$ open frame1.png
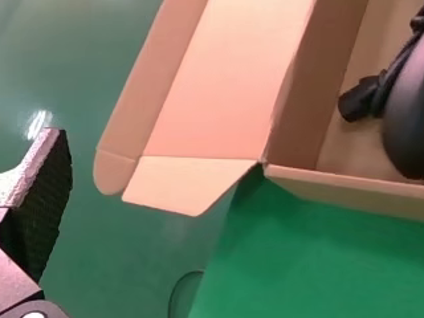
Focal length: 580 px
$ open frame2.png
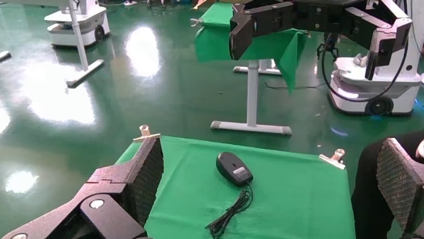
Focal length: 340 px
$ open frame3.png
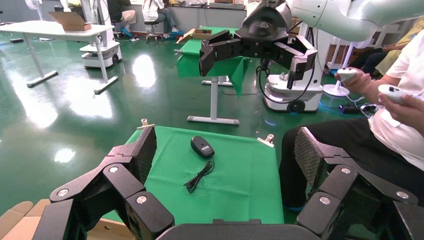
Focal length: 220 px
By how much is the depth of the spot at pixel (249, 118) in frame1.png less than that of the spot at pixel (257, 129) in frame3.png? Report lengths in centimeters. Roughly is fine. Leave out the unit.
185
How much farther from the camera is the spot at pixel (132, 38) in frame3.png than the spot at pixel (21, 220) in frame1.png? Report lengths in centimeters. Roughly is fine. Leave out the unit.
551
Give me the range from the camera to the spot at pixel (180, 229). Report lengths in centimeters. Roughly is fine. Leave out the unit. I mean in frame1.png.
141
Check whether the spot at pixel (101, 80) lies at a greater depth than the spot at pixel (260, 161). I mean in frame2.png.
Yes.
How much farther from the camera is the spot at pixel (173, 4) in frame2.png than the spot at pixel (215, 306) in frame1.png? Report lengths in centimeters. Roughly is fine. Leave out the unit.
522
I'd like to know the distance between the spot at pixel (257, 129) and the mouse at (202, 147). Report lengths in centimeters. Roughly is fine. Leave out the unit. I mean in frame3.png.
152
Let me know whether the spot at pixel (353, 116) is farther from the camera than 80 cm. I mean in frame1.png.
No.
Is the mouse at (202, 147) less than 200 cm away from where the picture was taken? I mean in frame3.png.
Yes.
